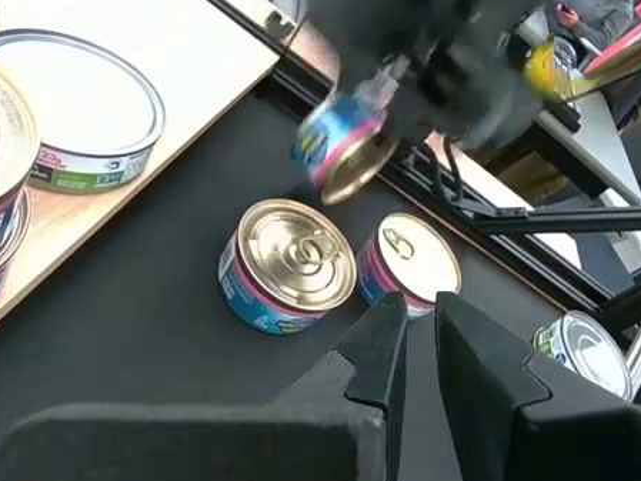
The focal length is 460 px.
Operator: From the camera, how far is the blue can at (341, 146)?
Robot: 0.346 m
Operator: Of the surface at (366, 147) and the surface at (491, 279), which is a longer way from the camera?
Robot: the surface at (491, 279)
Operator: how far away is the surface at (603, 127) from the camera in this shot
Robot: 0.909 m
Operator: what is distance of the surface at (112, 306) to the camera
Robot: 0.269 m
